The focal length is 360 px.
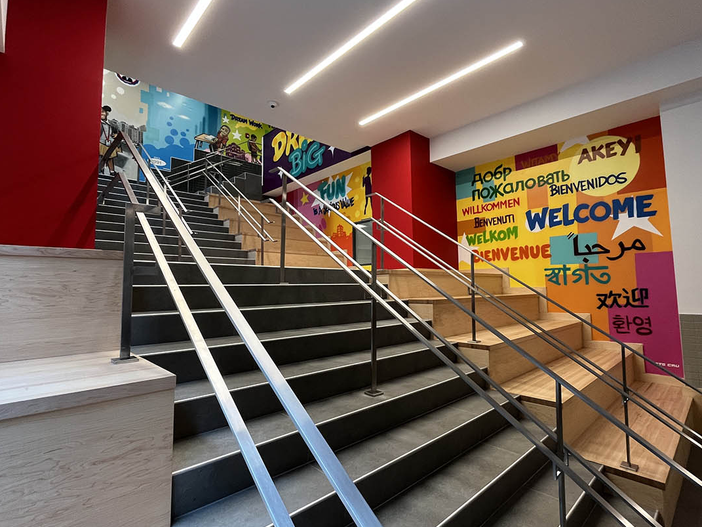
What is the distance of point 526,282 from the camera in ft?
15.9

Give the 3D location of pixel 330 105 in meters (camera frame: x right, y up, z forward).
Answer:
(-0.24, 1.98, 4.52)

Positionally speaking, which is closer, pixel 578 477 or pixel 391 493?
pixel 578 477

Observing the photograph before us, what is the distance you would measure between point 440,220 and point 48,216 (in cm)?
442

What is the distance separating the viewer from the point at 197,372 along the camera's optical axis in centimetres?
185

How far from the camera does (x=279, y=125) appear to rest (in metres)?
5.18

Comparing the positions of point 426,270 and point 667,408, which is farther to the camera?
point 426,270

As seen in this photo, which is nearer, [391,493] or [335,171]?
[391,493]

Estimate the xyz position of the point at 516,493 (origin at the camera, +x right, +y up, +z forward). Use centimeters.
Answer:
(89, -123, 191)

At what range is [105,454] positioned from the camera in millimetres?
990

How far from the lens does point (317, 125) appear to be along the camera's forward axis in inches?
204

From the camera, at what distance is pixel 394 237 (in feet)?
17.3

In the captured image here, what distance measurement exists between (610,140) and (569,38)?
155 centimetres

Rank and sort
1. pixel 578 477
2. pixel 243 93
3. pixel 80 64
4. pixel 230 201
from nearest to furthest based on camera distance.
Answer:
pixel 578 477 → pixel 80 64 → pixel 243 93 → pixel 230 201

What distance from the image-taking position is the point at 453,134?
5039mm

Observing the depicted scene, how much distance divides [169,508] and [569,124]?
4822 mm

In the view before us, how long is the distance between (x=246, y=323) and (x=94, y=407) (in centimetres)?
48

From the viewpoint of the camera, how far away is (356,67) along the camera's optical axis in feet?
12.3

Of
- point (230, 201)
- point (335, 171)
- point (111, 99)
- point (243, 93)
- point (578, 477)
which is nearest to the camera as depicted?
point (578, 477)

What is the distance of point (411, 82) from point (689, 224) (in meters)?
3.15

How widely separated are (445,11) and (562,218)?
285 cm

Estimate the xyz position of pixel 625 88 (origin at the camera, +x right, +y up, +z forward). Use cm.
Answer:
(277, 176, 349)

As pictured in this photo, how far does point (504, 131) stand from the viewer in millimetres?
4442
